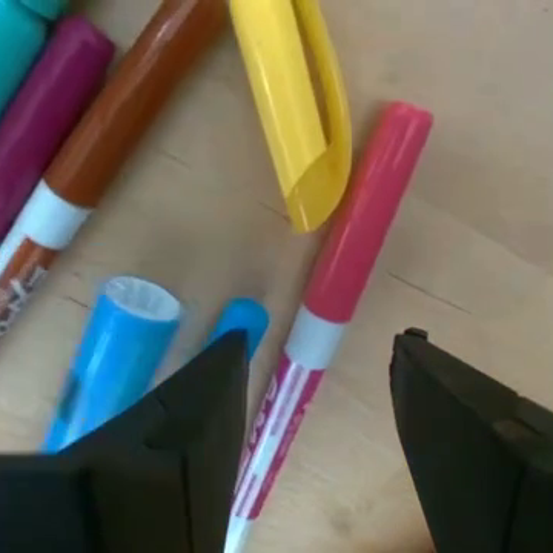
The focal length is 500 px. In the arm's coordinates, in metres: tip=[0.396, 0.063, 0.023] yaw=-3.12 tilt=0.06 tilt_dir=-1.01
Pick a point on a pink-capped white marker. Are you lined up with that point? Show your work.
Pink-capped white marker: at (363, 200)
Going straight down, the gripper lands at: (327, 345)
Gap right in the image: about 0.007 m
Gap up in the image: about 0.034 m
Image right, in the arm's axes = (cos(yaw), sin(yaw)) = (cos(-3.12), sin(-3.12)) = (-1.000, -0.022)
Image up, in the arm's axes = (-sin(yaw), cos(yaw)) = (0.022, -1.000)
Move = gap right * image right + gap up * image up = 0.007 * (-1.000, -0.022) + 0.034 * (0.022, -1.000) = (-0.006, -0.034) m
Goal = tip + move = (0.396, 0.063) + (-0.006, -0.034) = (0.390, 0.029) m
Length of the move = sqrt((-0.006)^2 + (-0.034)^2) = 0.035 m
Lined up (within 0.02 m)? 0.035 >= 0.02, so no
